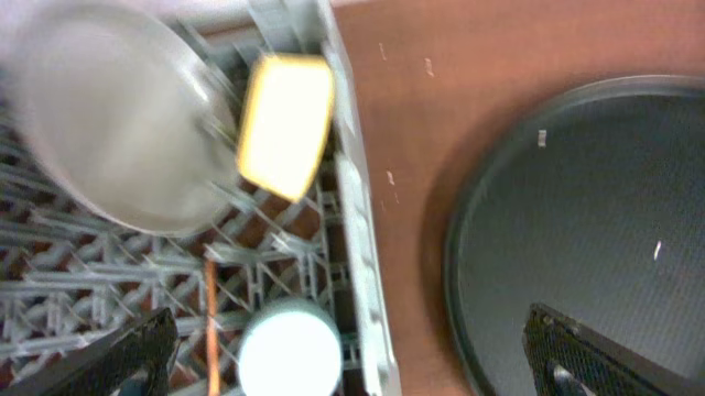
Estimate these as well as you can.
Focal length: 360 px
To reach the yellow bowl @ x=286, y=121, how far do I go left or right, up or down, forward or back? 4.8 cm left, 0.8 cm up, 18.8 cm forward
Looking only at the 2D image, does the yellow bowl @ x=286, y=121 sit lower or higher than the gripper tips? higher
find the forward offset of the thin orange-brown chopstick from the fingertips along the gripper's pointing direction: 17.4 cm
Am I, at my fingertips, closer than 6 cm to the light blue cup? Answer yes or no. no
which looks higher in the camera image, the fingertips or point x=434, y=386 the fingertips
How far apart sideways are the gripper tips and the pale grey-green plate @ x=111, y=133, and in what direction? 18.7 cm left
